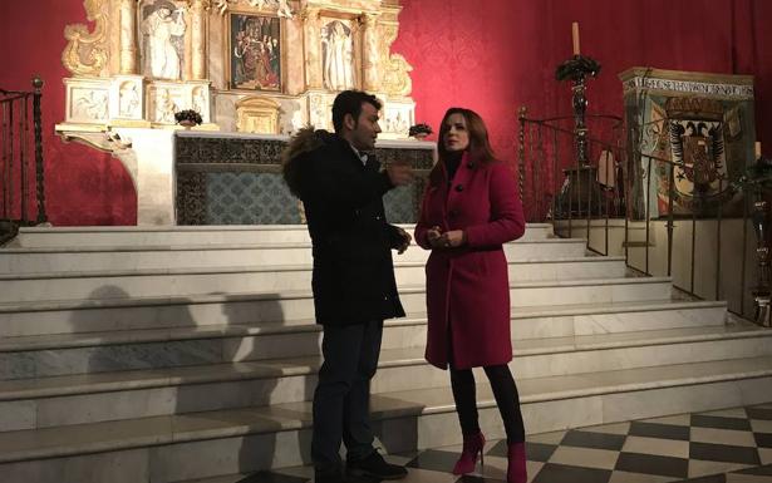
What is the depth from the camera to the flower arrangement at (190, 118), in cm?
559.0
